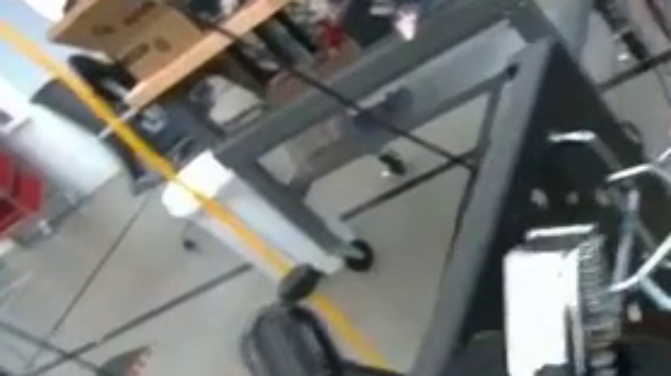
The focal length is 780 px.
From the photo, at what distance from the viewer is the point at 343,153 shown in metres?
2.683

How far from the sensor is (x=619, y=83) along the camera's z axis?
8.229ft

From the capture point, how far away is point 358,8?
223.2 centimetres

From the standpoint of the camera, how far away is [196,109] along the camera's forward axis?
8.597 ft

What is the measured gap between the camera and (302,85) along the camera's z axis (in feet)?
8.041

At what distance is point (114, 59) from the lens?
258.5cm

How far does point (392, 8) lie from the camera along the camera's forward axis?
6.931 feet

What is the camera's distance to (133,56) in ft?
8.472
